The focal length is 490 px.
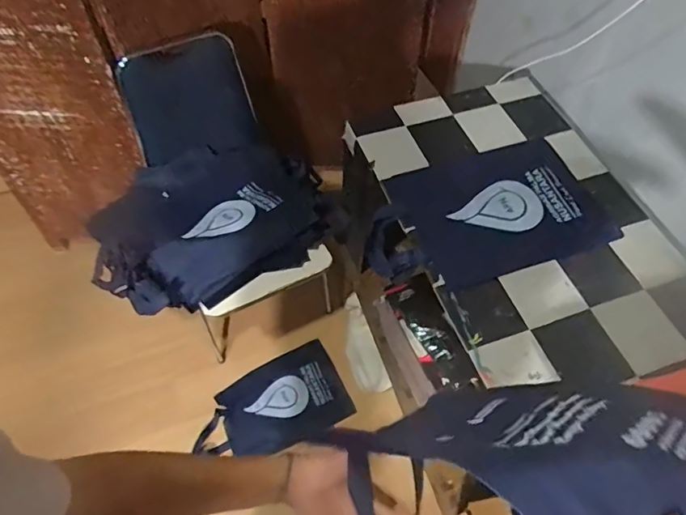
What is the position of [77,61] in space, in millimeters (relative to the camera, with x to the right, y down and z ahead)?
(-664, -488, 1235)

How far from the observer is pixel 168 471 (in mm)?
494

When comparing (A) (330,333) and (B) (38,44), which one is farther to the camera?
(A) (330,333)

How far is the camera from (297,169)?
160.0 centimetres

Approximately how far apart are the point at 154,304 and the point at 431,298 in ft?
2.358

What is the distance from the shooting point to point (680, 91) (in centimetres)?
105.7

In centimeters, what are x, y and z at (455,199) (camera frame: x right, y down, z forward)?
(24.5, -12.6, 107.4)

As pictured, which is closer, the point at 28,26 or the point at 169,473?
the point at 169,473

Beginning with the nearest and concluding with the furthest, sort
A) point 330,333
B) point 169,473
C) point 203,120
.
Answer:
point 169,473, point 203,120, point 330,333

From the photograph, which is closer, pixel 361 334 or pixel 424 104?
pixel 424 104

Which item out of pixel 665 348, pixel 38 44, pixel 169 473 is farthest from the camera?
pixel 38 44

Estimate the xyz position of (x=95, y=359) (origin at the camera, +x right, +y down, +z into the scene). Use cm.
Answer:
(-85.5, 35.0, 170.6)

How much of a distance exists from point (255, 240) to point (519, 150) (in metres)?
0.707

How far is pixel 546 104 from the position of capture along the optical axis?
4.382 ft

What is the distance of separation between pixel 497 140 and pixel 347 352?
2.788ft

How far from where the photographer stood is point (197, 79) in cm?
142.3

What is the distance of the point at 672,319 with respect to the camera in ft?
3.154

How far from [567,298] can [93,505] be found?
0.860 meters

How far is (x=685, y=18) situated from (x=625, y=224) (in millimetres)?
416

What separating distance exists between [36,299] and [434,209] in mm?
1558

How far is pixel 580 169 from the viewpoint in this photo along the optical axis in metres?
1.137

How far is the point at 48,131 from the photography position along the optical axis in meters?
1.439

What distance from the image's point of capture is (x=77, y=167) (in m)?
1.565
